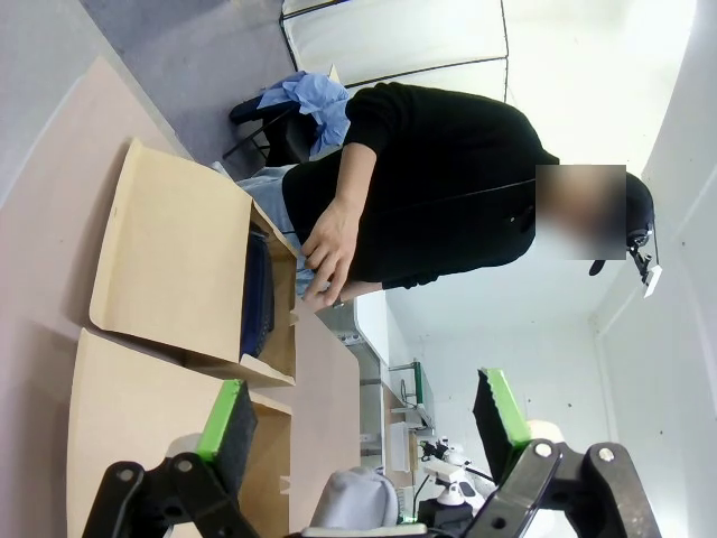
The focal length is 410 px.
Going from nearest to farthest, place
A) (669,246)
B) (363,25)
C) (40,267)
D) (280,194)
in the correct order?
(40,267) < (280,194) < (669,246) < (363,25)

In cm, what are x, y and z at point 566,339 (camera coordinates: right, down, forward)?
(192.6, 59.3, 340.1)

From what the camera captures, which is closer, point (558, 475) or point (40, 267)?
point (558, 475)

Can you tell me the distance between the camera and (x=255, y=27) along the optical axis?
8.033 feet

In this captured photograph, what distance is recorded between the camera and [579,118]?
104.54 inches

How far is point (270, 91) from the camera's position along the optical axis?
209.7cm

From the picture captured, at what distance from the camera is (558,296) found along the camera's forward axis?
10.921ft

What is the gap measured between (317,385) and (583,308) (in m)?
3.274

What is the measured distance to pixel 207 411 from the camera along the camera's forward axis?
385 millimetres

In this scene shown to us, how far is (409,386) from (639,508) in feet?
8.471

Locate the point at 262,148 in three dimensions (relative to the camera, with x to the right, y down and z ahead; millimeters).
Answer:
(-572, -754, 2301)

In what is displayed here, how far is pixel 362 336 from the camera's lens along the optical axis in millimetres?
1651

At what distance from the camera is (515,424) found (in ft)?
0.355

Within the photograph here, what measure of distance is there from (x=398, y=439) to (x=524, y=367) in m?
1.784

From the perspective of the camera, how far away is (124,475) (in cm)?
8.2

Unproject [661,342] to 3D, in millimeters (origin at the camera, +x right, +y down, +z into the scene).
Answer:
(2089, 465, 2225)

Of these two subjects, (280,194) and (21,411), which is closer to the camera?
(21,411)

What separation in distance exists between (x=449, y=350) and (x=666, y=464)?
226.3 centimetres

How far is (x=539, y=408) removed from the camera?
3.163 m

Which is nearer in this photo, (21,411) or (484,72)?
(21,411)

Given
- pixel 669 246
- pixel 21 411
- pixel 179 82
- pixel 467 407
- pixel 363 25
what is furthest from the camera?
pixel 467 407

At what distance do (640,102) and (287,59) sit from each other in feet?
9.278

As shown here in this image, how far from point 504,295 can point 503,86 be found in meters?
1.773
